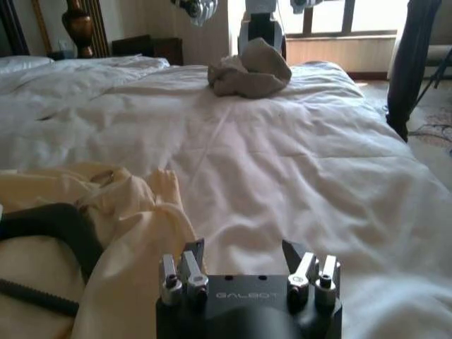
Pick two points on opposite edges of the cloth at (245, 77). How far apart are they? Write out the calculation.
Real size ≈ 29.1 cm
Edge pixels: (216, 95), (281, 56)
Size in pixels = √((281 − 216)² + (95 − 56)²) = 76 px
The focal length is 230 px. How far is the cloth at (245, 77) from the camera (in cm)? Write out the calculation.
Depth = focal length × real size ÷ size in pixels = 230 × 29.1 ÷ 76 = 88.1 cm
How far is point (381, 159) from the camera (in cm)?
41.3
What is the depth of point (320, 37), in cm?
355.6
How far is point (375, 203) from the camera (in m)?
0.332
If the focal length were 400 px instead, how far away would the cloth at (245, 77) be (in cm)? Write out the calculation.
Depth = focal length × real size ÷ size in pixels = 400 × 29.1 ÷ 76 = 153.2 cm
